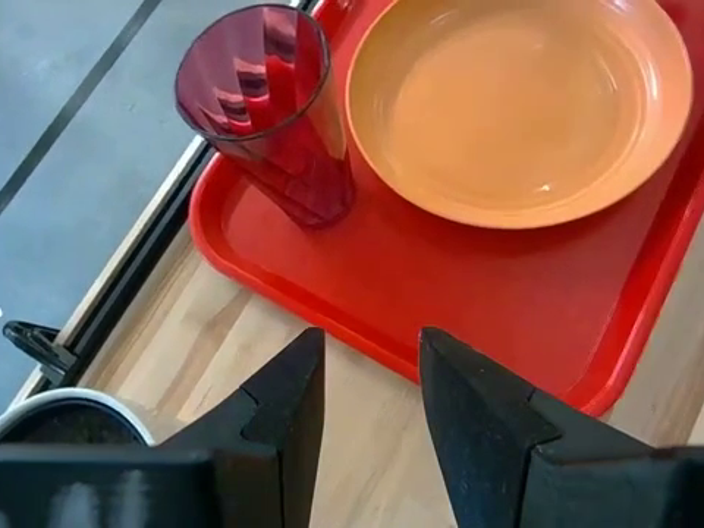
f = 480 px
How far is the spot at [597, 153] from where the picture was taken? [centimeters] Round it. 36cm
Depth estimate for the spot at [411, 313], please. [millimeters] 357mm
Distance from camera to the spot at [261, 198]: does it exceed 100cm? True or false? false
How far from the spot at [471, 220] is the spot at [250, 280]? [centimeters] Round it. 17cm
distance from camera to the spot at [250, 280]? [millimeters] 370mm
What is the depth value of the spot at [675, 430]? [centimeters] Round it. 31cm
